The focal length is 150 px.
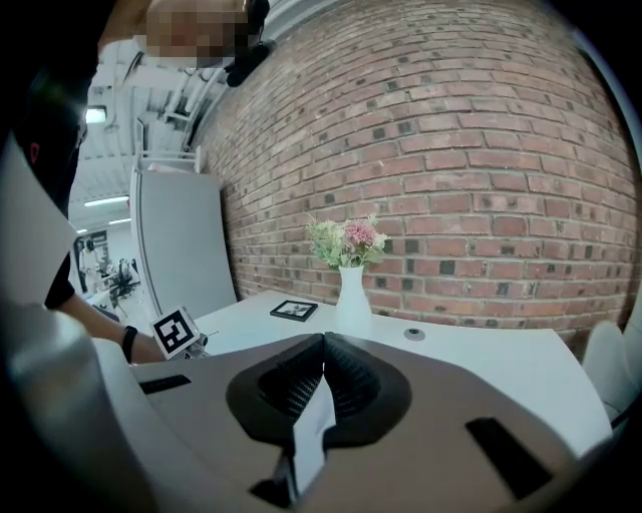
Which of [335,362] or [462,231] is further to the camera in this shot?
[462,231]

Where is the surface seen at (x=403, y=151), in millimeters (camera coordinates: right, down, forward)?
(235, -308, 368)

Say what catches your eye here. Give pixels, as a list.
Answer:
- paper (313,431)

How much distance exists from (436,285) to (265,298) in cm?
73.5

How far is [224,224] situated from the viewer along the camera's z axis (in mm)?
1056

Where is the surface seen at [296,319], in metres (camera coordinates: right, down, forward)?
(-0.096, 0.222, 0.510)

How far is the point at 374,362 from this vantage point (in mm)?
68

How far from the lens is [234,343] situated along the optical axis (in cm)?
39.2

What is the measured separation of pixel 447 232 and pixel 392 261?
18.1 centimetres

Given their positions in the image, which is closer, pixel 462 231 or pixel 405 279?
pixel 462 231

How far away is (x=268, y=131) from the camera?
2.094 feet

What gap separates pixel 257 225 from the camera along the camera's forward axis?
806 mm

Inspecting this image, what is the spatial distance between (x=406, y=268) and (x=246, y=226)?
88.2cm

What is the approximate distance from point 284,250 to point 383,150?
573mm

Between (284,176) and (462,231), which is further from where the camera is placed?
(284,176)

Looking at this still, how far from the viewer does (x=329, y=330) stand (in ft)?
1.424

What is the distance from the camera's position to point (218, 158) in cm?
99.6

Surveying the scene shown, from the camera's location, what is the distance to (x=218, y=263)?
0.910 metres
